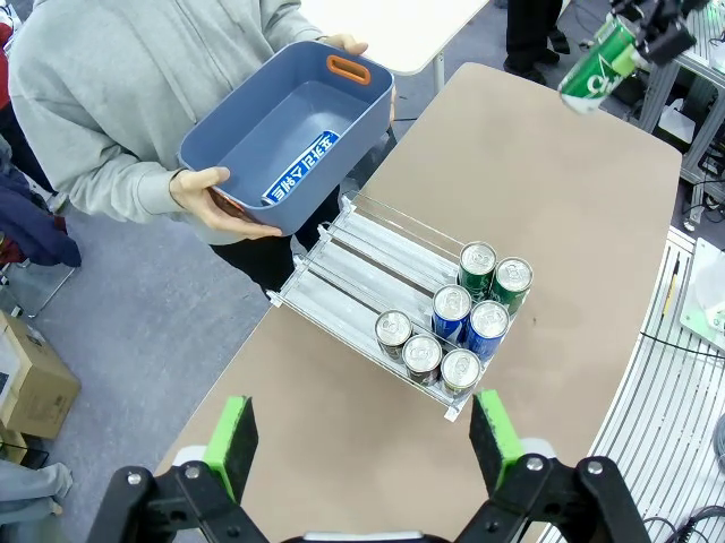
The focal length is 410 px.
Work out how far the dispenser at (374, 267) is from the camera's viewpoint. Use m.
0.721 m
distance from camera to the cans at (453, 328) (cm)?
54.7 cm
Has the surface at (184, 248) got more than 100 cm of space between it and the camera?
yes
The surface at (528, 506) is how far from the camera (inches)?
3.2 in
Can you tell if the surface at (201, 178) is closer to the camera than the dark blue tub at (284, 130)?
yes
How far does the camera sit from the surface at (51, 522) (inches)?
53.9 in
